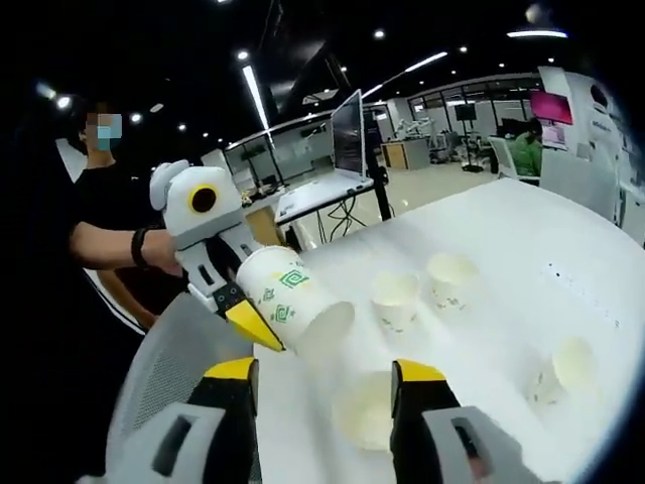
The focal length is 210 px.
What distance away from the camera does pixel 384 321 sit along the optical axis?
279 millimetres

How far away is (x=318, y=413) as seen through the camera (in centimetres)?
22.0

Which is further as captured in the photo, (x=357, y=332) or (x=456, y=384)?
(x=357, y=332)

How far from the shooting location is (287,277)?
0.15 meters

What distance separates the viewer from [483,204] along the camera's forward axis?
1.812 feet

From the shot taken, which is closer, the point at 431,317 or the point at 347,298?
the point at 431,317

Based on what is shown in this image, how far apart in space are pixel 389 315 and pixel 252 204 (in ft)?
6.20

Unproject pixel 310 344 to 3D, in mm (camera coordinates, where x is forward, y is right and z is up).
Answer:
(132, -8, -57)

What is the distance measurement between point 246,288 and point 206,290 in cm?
3.6

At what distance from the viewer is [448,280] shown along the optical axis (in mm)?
247

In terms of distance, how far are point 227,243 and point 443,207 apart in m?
0.67

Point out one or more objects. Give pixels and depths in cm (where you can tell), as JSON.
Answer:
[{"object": "white table", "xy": [524, 232]}, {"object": "upright white cup", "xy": [365, 408], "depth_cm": 21.0}]

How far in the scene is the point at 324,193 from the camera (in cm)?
56.5

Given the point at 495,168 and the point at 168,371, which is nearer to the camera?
the point at 168,371

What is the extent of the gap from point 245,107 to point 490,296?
5.12 m

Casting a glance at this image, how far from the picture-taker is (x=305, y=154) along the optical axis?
5.10 meters

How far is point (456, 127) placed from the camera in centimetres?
363.3

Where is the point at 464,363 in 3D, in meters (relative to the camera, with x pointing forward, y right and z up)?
(0.210, 0.187, -0.140)
